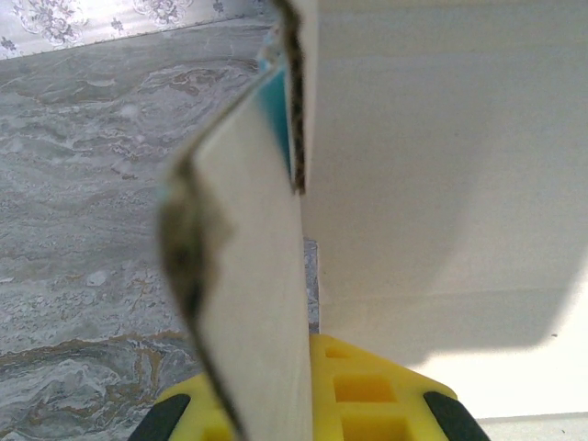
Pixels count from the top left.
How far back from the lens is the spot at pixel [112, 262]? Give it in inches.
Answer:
~8.0in
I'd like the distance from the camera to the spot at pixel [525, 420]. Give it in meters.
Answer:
~0.126m
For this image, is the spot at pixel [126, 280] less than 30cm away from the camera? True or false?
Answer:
true
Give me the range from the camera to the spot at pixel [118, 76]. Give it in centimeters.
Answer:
~35.2cm
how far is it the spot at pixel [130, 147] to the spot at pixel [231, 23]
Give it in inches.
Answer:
~9.2in
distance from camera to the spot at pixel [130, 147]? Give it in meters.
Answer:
~0.272m
